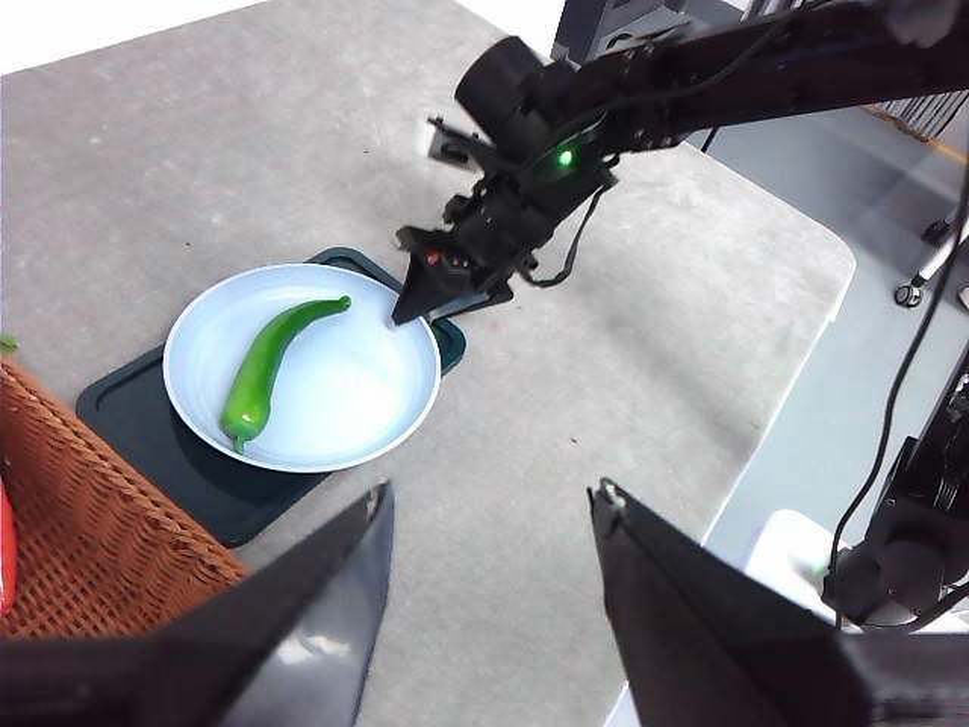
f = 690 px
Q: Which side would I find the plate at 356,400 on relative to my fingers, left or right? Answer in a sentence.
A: Relative to my fingers, the plate at 356,400 is on my left.
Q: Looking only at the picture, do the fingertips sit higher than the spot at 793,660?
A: Yes.
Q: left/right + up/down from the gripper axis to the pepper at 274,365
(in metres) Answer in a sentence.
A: The sideways and vertical offset from the gripper's axis to the pepper at 274,365 is 0.170 metres left and 0.115 metres down.
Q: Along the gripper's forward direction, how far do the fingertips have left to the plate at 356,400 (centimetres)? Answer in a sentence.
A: The forward distance from the fingertips along the gripper's axis to the plate at 356,400 is 38.3 centimetres.
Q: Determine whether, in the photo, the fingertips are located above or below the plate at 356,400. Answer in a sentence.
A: The fingertips appear below the plate at 356,400 in the photo.
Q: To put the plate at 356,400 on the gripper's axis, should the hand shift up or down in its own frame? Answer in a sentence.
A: In the gripper's frame, pointing straight at the plate at 356,400 requires the gripper to move down.
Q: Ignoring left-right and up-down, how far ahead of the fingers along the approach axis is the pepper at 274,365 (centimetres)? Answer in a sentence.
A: The gripper's remaining advance to be level with the pepper at 274,365 is 38.1 centimetres.
